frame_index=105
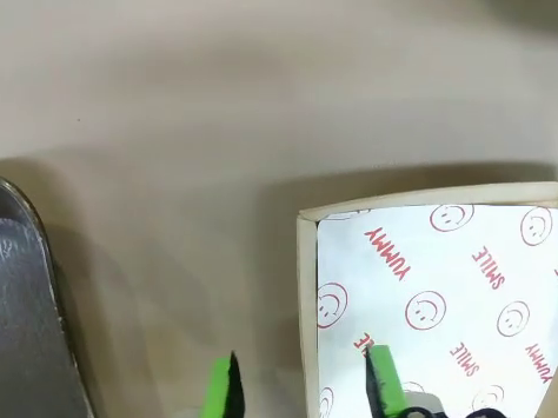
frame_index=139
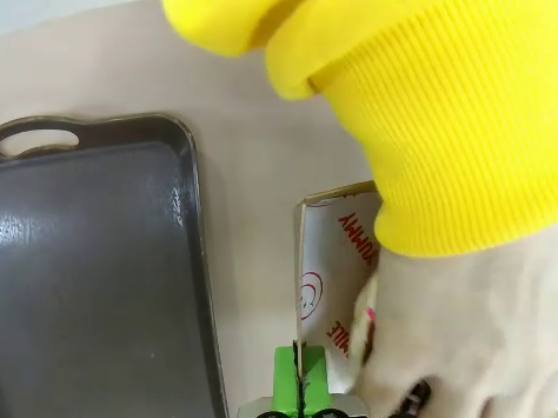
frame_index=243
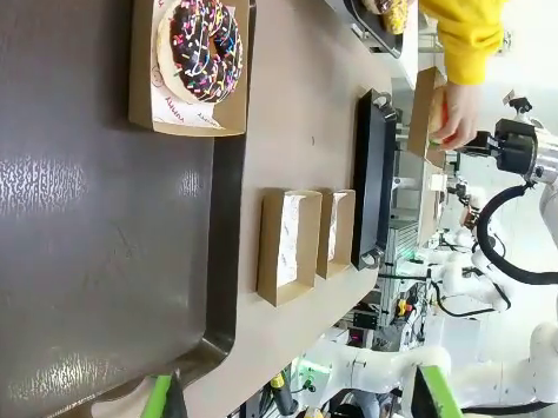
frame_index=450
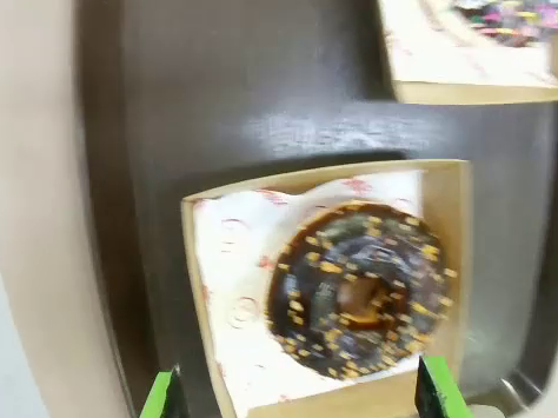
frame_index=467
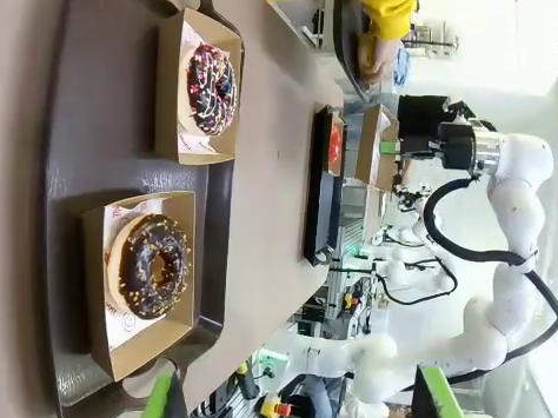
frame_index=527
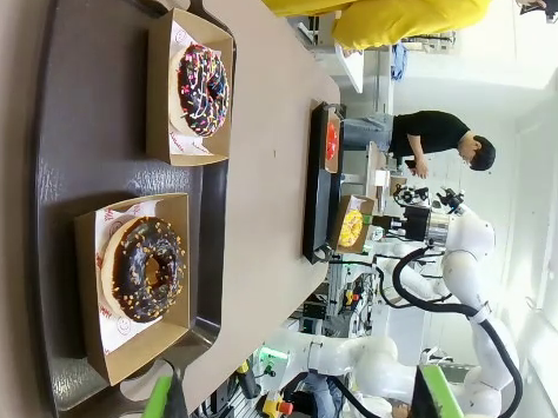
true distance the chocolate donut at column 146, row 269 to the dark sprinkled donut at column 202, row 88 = 17.7 cm
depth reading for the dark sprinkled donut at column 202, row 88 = 39.6 cm
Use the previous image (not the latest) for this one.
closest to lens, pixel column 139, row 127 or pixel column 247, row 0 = pixel column 139, row 127
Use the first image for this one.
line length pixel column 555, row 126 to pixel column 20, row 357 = 25.9 cm
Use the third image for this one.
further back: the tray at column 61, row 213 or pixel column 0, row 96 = the tray at column 61, row 213
